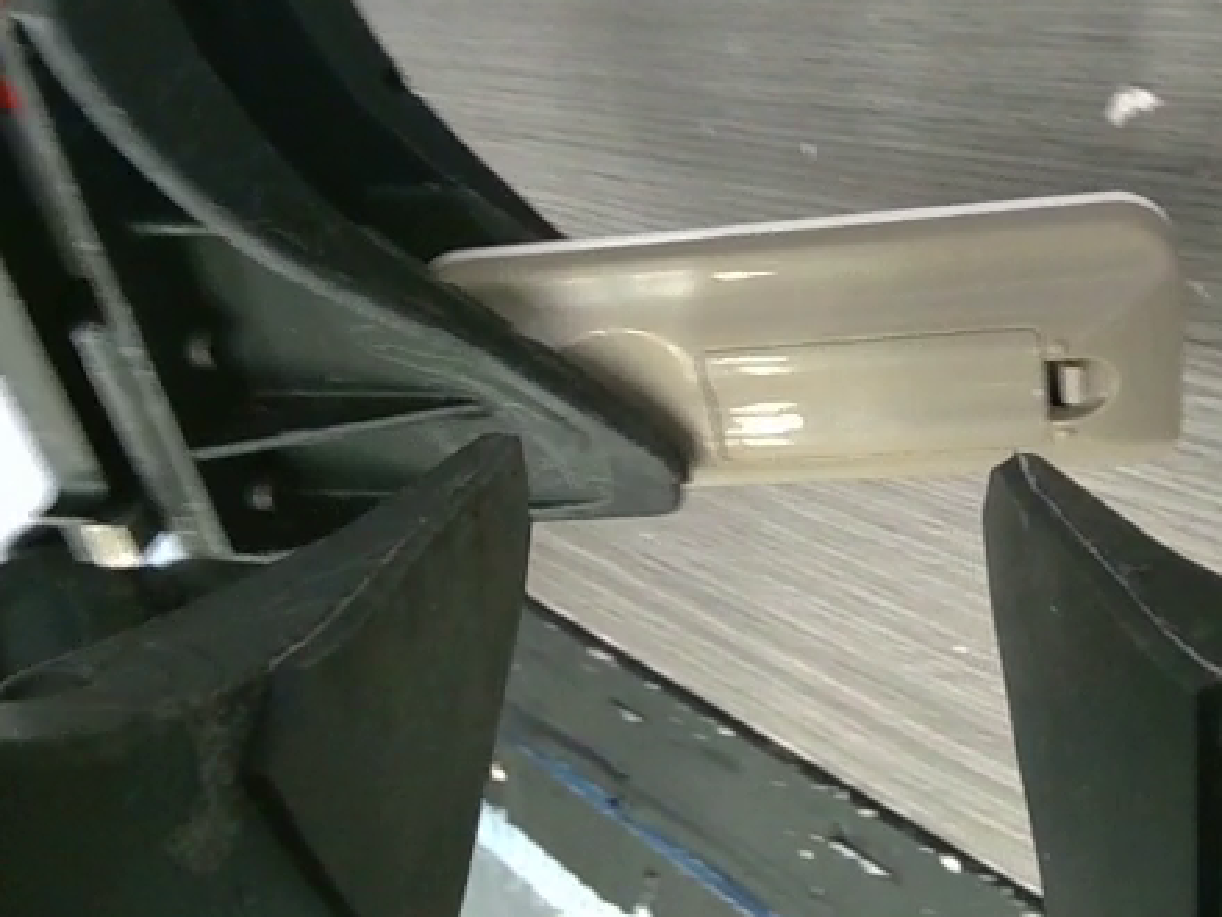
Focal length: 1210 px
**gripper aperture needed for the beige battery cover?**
4.4 centimetres

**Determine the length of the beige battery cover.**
9.7 centimetres

